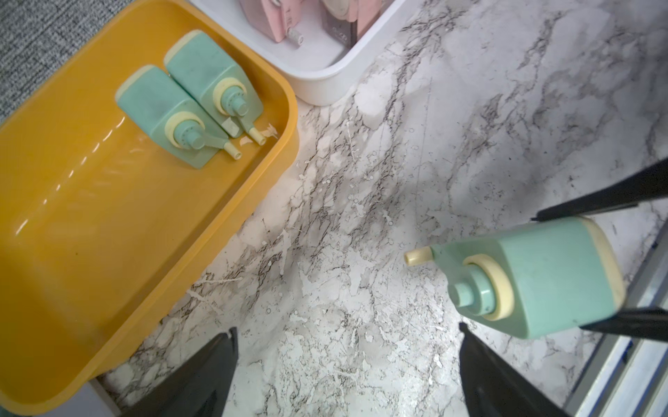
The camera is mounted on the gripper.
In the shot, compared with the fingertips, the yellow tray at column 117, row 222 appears higher.
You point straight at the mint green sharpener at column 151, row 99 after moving 17.2 centimetres to the left and 7.8 centimetres up.
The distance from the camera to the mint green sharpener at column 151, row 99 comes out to 21.1 centimetres.
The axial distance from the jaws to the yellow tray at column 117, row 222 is 17.8 centimetres.
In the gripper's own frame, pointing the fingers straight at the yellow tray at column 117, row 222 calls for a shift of 26.5 centimetres to the left and 4.6 centimetres down.
